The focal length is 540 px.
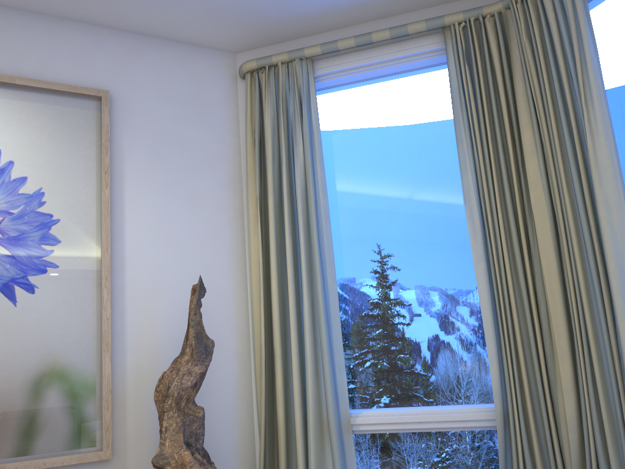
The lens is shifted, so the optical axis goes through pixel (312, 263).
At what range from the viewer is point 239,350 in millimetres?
2318

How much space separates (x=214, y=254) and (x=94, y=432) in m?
0.84

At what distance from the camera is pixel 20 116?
2.08 m

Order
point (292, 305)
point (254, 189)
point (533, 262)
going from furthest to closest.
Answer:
point (254, 189), point (292, 305), point (533, 262)

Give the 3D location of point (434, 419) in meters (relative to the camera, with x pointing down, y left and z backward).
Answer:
(0.60, -0.47, -2.08)

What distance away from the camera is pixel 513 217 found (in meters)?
2.07

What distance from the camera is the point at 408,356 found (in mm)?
2222

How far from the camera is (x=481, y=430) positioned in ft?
6.72

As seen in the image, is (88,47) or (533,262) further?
(88,47)

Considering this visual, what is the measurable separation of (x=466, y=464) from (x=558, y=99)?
1384 mm

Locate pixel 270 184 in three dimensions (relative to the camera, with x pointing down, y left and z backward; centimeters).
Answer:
(-34, 18, -233)

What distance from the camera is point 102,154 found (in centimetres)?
218

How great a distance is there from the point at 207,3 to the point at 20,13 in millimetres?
743

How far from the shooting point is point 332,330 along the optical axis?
2219mm

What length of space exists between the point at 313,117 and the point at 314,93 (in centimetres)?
12

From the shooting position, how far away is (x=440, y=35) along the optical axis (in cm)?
229

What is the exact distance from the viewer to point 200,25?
235cm

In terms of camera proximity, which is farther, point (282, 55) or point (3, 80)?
point (282, 55)

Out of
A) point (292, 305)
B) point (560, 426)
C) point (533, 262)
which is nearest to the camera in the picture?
point (560, 426)

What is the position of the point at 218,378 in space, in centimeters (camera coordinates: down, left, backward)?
(48, 39, -225)

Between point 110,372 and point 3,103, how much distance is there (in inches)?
43.5

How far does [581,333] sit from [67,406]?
72.5 inches

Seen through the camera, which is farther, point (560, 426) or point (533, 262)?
point (533, 262)
